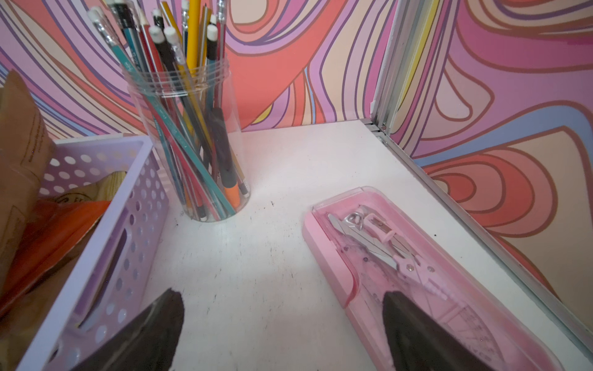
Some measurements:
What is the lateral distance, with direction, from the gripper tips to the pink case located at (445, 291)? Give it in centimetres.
right: 13.0
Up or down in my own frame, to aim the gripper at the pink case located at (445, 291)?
down
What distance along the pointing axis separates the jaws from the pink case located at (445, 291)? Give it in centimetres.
5.5
